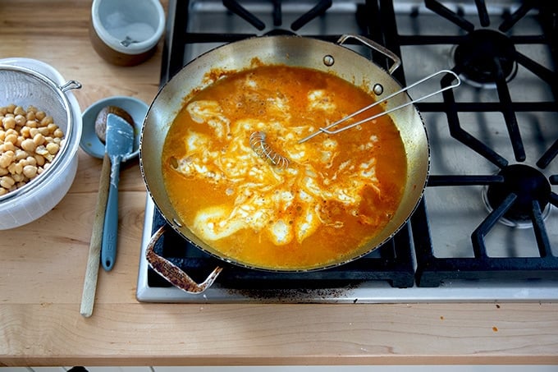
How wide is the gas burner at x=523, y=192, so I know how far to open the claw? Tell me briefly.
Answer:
3.1 inches wide.
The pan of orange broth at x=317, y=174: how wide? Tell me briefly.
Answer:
14.0 inches or so.
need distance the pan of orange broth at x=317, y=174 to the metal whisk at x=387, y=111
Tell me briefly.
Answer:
It comes to 4.6 inches.
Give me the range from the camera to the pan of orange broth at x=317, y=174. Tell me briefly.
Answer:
Around 44.9 inches.
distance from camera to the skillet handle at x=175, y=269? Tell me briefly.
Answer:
Estimated at 39.8 inches.
